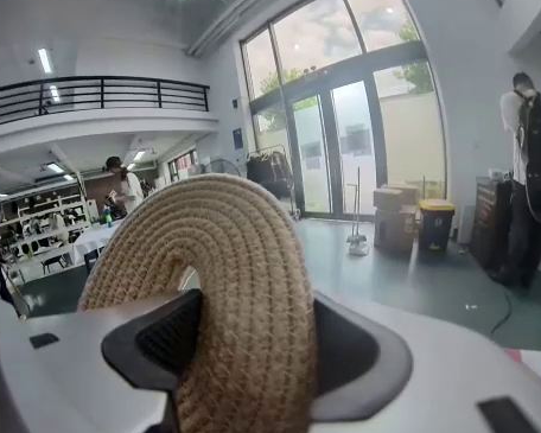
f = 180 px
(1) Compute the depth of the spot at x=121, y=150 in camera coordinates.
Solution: ~385 cm.
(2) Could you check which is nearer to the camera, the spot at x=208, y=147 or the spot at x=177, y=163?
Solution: The spot at x=208, y=147.
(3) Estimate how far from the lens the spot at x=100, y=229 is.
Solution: ~160 cm.
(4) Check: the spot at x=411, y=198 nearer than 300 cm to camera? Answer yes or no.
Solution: Yes.
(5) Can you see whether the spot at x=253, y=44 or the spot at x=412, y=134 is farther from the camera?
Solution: The spot at x=253, y=44.
